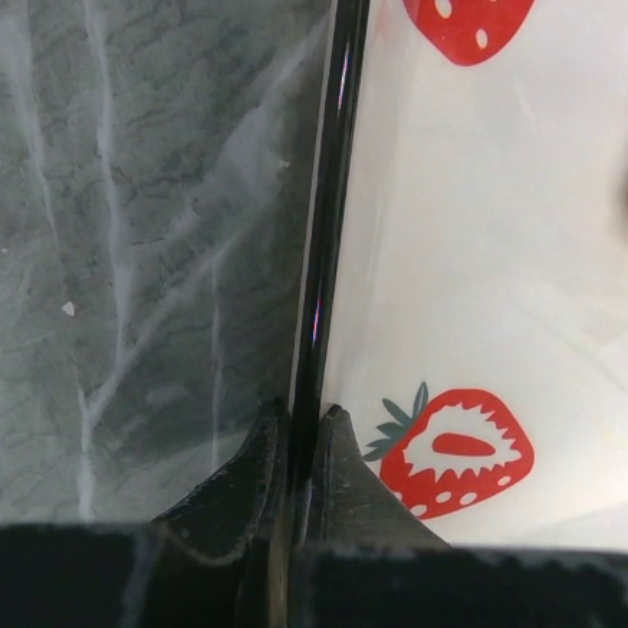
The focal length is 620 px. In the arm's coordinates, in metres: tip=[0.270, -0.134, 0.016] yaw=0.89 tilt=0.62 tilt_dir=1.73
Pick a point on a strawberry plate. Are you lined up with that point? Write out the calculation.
Strawberry plate: pixel (582, 417)
Where the gripper would land if lowered vertically: (300, 407)
Error right in the image ≈ 0.098 m
Error up in the image ≈ -0.026 m
Image right, in the arm's axes = (cos(yaw), sin(yaw)) = (cos(0.89), sin(0.89)) = (0.629, 0.777)
Image up, in the arm's axes = (-sin(yaw), cos(yaw)) = (-0.777, 0.629)
Move = error right × image right + error up × image up = 0.098 × (0.629, 0.777) + (-0.026) × (-0.777, 0.629) = (0.082, 0.060) m
Target = tip + move = (0.270, -0.134) + (0.082, 0.060) = (0.352, -0.074) m
Length of the move = √(0.082² + 0.060²) = 0.102 m
Lined up (within 0.02 m)? 0.102 ≥ 0.02, so no
